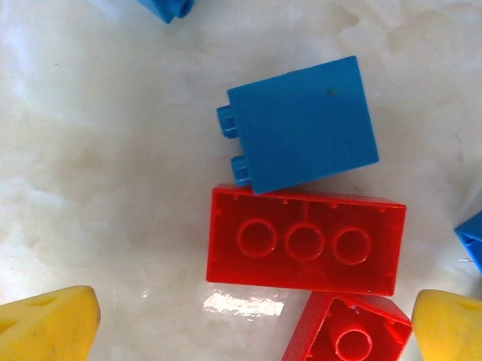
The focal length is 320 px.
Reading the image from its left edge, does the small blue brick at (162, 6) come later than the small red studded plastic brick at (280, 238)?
no
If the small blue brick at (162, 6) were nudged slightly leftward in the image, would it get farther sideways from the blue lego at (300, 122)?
yes
